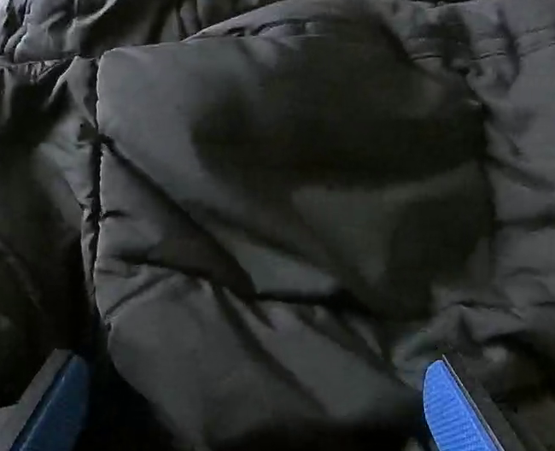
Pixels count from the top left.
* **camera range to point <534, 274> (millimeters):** 156
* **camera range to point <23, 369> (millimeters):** 129
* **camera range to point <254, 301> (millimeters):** 139
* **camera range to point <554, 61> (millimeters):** 182
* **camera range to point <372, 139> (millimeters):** 162
